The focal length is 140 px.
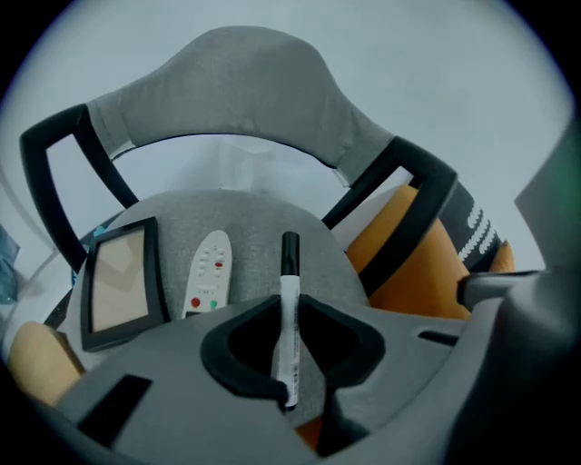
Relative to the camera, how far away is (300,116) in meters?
0.24

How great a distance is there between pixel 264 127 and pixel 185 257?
0.30 m

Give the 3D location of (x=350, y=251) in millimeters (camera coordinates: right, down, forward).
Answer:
(284, 97, 619)

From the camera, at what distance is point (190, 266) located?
0.14m

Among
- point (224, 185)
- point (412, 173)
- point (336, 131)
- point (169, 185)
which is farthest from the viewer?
point (224, 185)

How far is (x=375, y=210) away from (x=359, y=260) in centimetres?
21.5

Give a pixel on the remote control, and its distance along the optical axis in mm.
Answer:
(210, 272), 121 mm

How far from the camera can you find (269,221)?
0.751ft

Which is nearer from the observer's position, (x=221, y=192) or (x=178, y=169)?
(x=221, y=192)

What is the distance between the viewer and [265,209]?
25.0cm

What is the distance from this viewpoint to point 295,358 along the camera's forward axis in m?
0.09

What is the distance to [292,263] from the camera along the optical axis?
11.5cm

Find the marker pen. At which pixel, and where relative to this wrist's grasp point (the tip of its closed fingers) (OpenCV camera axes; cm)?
(289, 341), offset (-1.0, 3.8, -1.6)

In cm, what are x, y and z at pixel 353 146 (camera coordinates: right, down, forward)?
(11.1, -15.0, 20.9)

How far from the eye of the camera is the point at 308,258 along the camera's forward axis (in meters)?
0.20

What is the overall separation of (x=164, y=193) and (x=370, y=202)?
25.20 inches

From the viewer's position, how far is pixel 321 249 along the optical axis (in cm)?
21.9

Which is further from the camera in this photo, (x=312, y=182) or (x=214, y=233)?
(x=312, y=182)

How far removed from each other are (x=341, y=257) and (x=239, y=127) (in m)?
0.34
